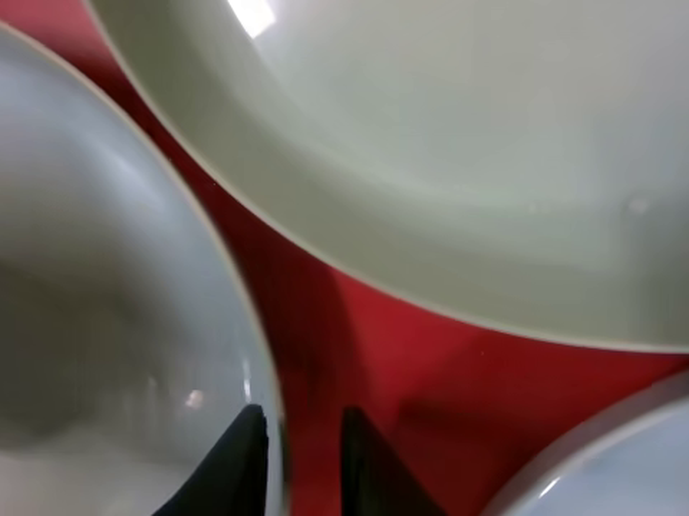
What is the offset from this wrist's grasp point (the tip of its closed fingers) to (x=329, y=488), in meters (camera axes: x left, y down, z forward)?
(-0.005, 0.022, 0.019)

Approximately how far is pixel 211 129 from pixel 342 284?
4.2 centimetres

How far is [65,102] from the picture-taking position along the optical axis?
0.326 ft

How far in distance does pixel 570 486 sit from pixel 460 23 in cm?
9.4

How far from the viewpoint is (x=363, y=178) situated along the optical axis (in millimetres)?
96

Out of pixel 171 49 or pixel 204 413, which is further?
pixel 204 413

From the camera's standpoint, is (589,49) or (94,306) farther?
(94,306)

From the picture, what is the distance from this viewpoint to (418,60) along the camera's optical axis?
0.089 metres

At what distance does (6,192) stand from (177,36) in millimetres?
62

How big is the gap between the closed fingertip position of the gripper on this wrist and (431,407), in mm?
29

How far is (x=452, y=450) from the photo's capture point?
0.105 metres

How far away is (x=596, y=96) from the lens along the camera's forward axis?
0.085 metres

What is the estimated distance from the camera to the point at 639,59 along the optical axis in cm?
8.3

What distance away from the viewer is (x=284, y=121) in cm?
9.5

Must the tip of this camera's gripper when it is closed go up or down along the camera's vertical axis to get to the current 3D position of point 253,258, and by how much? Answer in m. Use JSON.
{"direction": "up", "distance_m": 0.034}

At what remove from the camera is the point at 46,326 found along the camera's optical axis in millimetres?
115

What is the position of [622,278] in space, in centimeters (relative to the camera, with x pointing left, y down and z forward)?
(-5.0, 0.4, 8.9)

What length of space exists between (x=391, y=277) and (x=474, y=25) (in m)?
0.048

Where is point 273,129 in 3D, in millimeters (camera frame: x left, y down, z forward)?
(15, -27, 96)

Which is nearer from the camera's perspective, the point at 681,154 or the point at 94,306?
the point at 681,154

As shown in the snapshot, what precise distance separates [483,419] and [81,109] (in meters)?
0.112

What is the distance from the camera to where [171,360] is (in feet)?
0.359

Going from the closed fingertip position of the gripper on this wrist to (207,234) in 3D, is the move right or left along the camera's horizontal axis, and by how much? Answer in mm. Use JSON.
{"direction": "left", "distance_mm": 21}

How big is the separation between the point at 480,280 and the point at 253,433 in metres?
0.049

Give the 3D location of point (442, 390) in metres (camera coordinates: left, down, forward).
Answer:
(-0.021, 0.029, 0.103)
